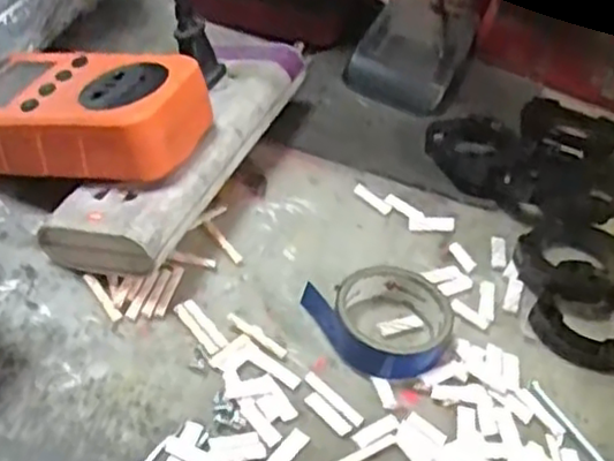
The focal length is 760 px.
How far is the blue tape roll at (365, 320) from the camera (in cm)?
34.5
